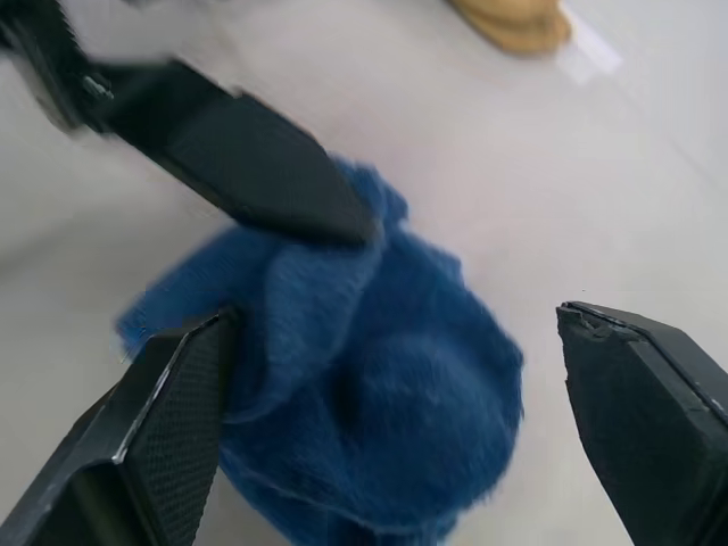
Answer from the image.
In camera coordinates, pixel <403, 480> has a depth of 8.9 cm.
In terms of distance to the camera, between pixel <138, 389> and pixel <438, 340> the larger belongs to pixel <438, 340>.
Looking at pixel <324, 344> and pixel <206, 435>, the one further back is pixel <324, 344>.
From the viewpoint of this photo, pixel <253, 323> is 9.8 cm away.
From the lens, pixel <234, 451> is about 8.9 cm away.
Pixel <438, 340> lies at a distance from pixel <324, 344> of about 2.5 cm.
